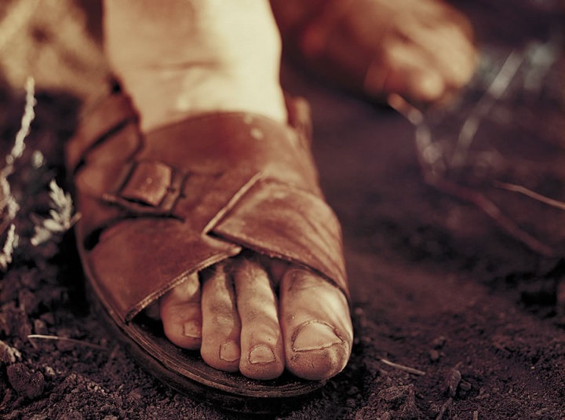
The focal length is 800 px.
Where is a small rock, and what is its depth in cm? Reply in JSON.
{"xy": [25, 381], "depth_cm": 28.3}
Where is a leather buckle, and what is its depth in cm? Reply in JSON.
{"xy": [149, 188], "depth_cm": 31.4}
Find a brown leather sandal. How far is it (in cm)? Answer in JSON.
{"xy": [195, 226], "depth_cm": 30.3}
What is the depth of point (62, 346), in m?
0.30
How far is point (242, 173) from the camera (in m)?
0.32
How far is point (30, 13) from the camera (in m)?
0.45
